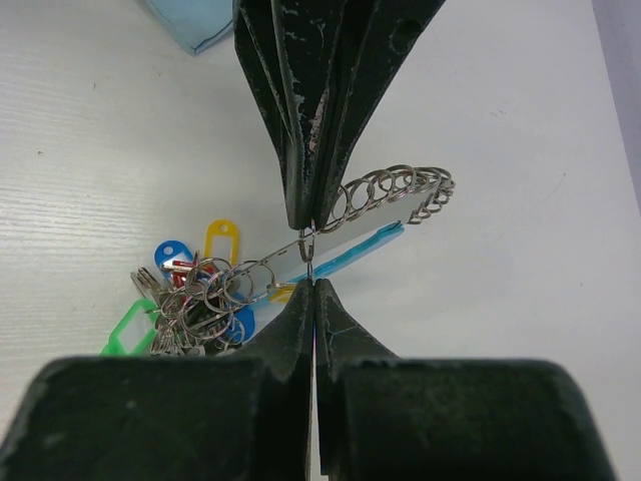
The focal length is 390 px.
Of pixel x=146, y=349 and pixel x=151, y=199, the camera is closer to pixel x=146, y=349.
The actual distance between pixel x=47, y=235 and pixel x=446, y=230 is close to 30.7 centimetres.
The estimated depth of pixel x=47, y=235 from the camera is 22.9 centimetres.
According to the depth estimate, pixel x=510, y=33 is 47.7 centimetres from the camera.
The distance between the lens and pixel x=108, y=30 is 27.1 centimetres.
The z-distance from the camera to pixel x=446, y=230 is 36.0 centimetres.
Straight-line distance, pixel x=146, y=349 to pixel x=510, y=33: 52.7 centimetres.
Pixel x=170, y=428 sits 3.0 centimetres from the camera.
